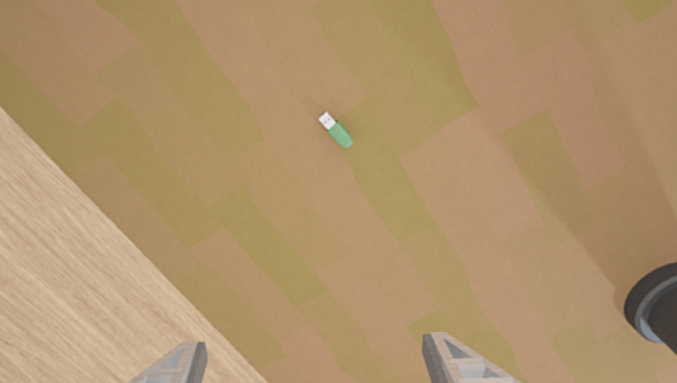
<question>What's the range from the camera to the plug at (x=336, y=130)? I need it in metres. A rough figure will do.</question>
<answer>0.35</answer>
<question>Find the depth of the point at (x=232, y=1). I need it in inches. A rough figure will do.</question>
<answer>12</answer>
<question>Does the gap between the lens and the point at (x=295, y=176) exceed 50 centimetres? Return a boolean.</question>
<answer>False</answer>
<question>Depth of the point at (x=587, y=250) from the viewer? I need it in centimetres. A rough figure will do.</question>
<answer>43</answer>
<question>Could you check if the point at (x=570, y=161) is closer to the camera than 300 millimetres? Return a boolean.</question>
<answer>False</answer>
